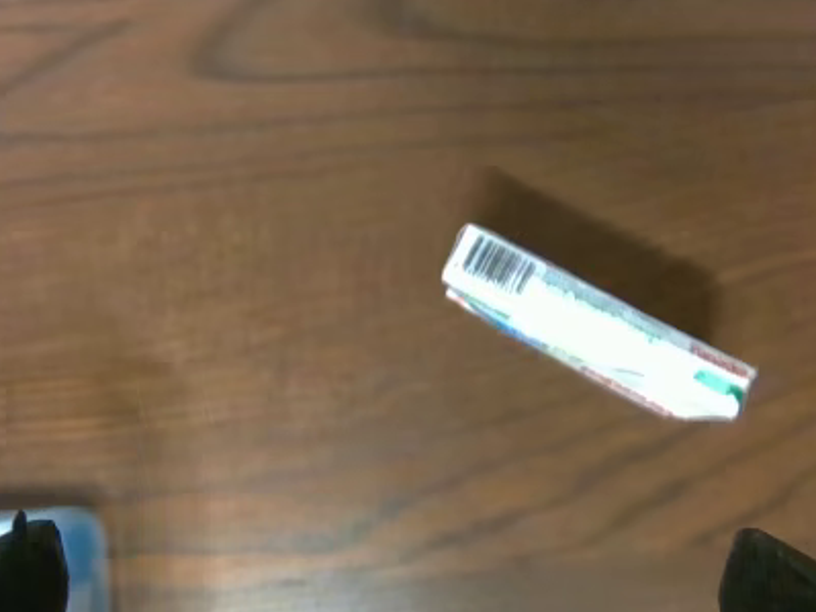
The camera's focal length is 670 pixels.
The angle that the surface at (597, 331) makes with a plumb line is 80 deg.
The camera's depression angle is 81 deg.
